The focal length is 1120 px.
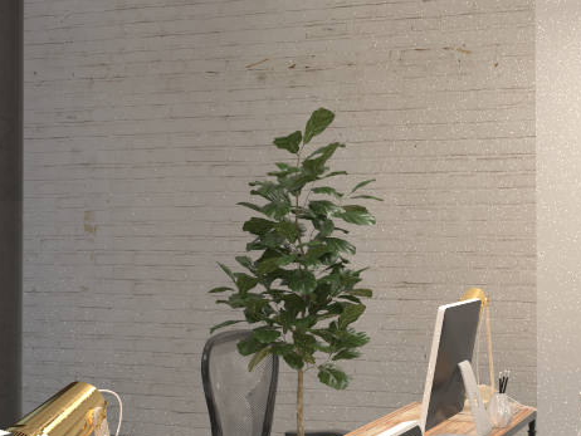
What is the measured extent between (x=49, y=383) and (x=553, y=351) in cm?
276

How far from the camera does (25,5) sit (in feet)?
20.5

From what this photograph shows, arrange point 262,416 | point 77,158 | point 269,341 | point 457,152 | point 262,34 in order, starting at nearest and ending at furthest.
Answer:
point 269,341 < point 262,416 < point 457,152 < point 262,34 < point 77,158

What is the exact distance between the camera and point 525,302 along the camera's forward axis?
16.7 feet

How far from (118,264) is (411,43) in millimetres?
1960

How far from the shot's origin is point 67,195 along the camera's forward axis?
613 cm

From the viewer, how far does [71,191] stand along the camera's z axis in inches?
241

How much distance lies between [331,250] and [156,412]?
3.07m

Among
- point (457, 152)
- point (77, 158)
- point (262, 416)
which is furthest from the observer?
point (77, 158)

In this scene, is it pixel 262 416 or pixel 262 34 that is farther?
pixel 262 34

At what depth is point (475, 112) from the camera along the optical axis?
5.20 m

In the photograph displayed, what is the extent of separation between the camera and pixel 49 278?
6176mm

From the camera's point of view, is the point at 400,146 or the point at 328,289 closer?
the point at 328,289

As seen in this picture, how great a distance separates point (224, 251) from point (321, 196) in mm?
603

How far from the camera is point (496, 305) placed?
5153 mm

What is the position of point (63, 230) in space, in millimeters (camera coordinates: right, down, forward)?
(-1221, 67, 6141)

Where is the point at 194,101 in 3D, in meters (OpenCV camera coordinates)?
(-0.49, -0.61, 5.82)

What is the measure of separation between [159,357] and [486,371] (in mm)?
1750

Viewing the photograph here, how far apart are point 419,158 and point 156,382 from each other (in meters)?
1.84

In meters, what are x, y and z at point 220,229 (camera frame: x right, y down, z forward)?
(-0.35, 0.06, 5.75)

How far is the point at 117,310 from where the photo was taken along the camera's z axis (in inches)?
236

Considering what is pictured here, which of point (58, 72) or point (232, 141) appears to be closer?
point (232, 141)

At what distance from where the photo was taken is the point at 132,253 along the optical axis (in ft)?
19.6
